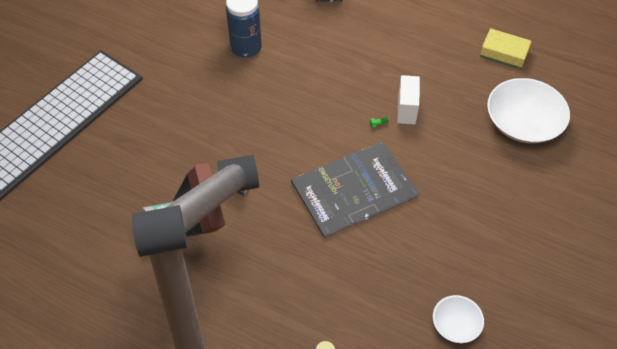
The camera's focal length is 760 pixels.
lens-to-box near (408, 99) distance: 1.6 meters
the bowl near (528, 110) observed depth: 1.6 meters
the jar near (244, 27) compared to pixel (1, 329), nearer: pixel (1, 329)
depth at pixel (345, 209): 1.5 meters
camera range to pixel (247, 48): 1.7 meters
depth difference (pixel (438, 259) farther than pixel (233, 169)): 0.3 meters
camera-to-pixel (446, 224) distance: 1.5 meters
